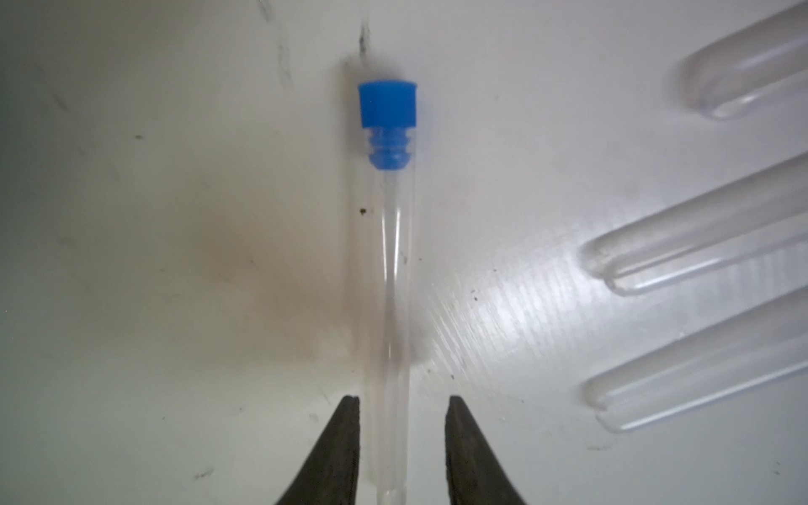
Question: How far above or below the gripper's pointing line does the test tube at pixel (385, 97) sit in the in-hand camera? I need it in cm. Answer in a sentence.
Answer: The TCP, moving up or down in the tool frame to center on the test tube at pixel (385, 97), needs to go 8.9 cm up.

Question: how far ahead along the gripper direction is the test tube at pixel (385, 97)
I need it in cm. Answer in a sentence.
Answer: Projected onto the approach axis, the distance from the fingertips to the test tube at pixel (385, 97) comes to 2.1 cm.

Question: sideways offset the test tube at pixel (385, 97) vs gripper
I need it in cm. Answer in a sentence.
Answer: The side offset from the fingertips to the test tube at pixel (385, 97) works out to 0.5 cm left.

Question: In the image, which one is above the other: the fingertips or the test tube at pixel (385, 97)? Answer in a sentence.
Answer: The test tube at pixel (385, 97) appears above the fingertips in the image.

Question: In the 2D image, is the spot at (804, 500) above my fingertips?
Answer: No.

